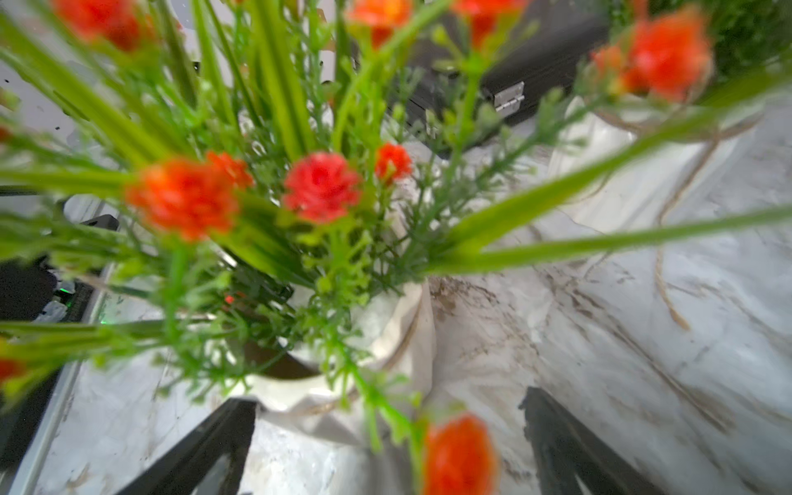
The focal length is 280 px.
Operator: What move do the gripper fingers need, in their own frame, to reach the black case at (518, 91)? Report lengths in centimetres.
Robot: right by 10.9 / up by 9.2 / forward by 21.1
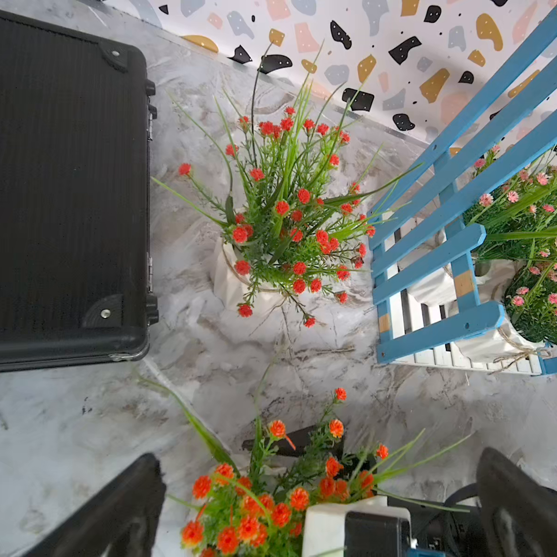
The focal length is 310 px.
Operator: What move do the gripper fingers need, in their own frame, to reach the black case at (16, 113)? Report lengths in centimetres.
Robot: left by 24.2 / up by 9.4 / forward by 22.0
